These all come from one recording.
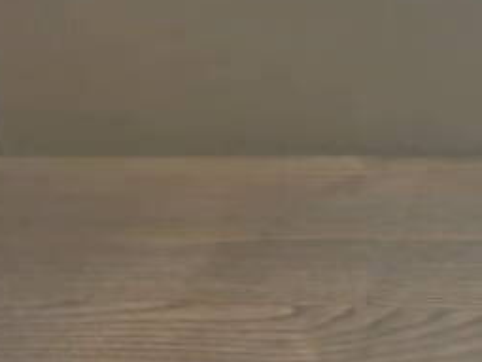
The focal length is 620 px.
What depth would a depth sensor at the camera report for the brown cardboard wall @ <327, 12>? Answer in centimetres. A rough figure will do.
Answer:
59
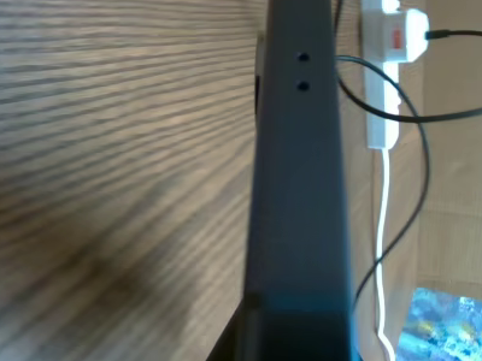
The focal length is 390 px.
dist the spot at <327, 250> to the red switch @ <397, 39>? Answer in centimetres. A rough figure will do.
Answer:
37
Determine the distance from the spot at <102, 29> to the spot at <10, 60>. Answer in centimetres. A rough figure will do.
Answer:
4
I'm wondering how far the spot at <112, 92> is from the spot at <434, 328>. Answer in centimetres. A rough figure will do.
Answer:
105
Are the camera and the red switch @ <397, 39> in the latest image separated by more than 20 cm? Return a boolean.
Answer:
true
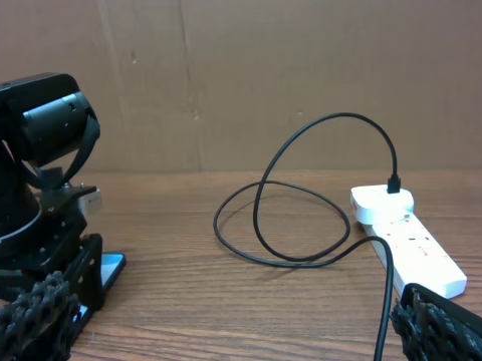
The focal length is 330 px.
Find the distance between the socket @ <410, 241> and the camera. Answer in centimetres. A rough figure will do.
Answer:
36
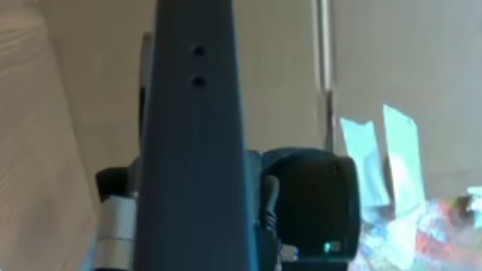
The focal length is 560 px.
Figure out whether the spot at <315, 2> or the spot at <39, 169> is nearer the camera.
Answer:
spot at <39, 169>
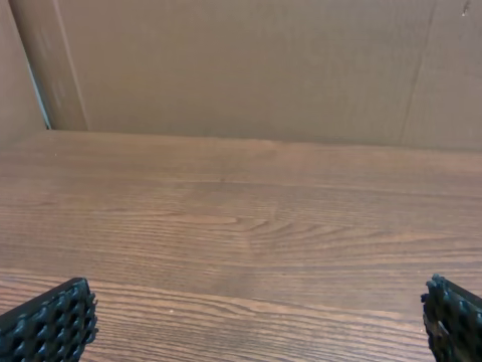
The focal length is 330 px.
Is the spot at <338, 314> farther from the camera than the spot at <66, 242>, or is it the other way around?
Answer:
spot at <66, 242>
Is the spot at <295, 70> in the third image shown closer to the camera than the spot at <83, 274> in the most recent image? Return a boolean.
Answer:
false
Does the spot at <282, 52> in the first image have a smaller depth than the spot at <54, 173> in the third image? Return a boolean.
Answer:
false
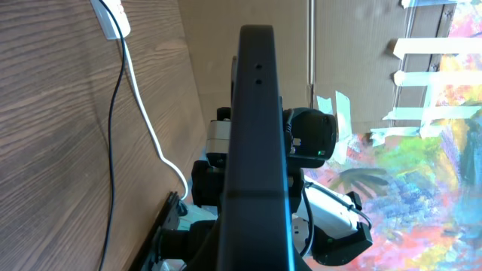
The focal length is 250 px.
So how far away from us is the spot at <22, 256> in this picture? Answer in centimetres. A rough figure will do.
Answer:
29
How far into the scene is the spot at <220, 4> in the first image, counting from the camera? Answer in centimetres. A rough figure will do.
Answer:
62
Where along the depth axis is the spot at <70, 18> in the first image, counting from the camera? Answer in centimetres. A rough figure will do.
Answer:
67
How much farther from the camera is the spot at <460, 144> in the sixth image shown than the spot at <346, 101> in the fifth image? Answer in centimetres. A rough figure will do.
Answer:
39
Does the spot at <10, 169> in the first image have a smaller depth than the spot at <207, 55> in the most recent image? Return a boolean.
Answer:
true
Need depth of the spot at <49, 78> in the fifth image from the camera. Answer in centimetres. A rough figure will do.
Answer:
70
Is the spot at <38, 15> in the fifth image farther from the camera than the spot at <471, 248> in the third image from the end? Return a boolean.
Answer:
false
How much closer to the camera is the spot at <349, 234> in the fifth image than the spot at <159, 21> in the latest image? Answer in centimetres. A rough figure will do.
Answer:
30
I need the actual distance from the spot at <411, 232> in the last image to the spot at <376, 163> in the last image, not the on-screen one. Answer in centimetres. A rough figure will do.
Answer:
50
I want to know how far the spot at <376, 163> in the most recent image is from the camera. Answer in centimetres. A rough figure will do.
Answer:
106
